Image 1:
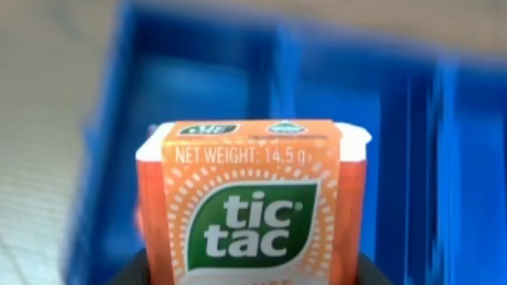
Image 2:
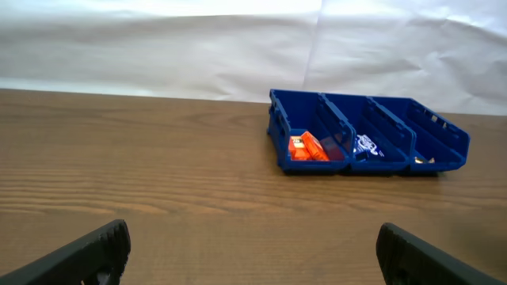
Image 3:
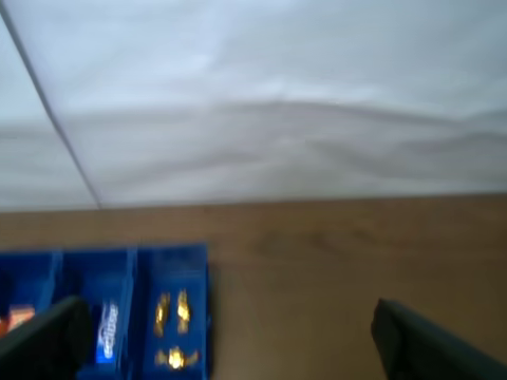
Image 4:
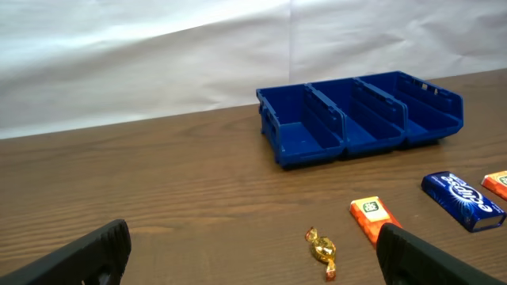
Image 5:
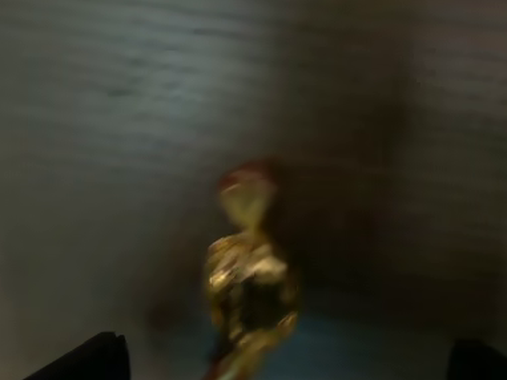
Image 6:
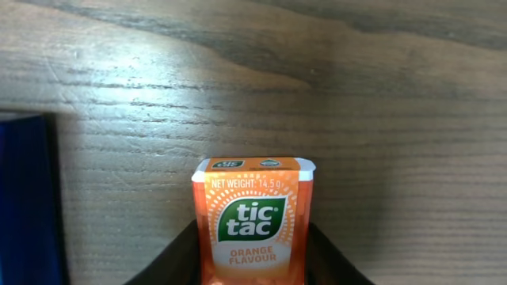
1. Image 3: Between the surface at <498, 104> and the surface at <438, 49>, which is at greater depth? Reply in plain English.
The surface at <498, 104> is further.
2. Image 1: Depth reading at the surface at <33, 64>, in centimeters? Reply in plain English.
It's 33.3 cm away.
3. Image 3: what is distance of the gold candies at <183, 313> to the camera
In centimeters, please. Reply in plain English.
Somewhere near 47.4 cm.
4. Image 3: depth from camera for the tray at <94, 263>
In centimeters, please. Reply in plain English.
Roughly 46.5 cm from the viewpoint.
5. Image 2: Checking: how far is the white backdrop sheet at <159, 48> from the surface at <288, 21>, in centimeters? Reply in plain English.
approx 27.4 cm
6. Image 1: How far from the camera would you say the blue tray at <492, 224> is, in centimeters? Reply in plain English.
The camera is 36.7 cm from the blue tray at <492, 224>.
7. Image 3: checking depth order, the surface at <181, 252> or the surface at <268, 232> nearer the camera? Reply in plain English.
Looks like the surface at <181, 252>.
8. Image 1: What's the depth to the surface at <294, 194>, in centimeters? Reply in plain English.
It's roughly 7.4 cm from the lens.
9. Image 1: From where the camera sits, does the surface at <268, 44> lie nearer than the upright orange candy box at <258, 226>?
no
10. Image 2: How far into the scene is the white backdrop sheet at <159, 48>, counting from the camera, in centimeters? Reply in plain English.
About 53.7 cm.
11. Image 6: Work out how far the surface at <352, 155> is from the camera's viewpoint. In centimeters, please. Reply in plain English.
About 10.2 cm.
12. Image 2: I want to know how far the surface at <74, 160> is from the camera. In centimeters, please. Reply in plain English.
Around 37.8 cm.
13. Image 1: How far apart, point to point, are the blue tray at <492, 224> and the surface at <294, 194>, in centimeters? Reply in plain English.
Approximately 34.4 cm.
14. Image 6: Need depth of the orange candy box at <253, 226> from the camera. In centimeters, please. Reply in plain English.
7.9 cm from the camera.
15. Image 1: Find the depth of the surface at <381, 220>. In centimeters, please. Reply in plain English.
Looks like 34.1 cm.
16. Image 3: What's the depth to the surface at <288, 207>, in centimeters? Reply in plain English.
Maybe 59.6 cm.
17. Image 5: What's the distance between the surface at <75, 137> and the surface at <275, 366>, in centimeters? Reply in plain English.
Close to 7.4 cm.
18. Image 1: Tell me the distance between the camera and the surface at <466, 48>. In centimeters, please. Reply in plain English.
About 40.5 cm.
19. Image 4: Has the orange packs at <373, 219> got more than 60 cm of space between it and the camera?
no
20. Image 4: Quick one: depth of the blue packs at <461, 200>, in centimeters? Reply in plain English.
The depth is 28.8 cm.
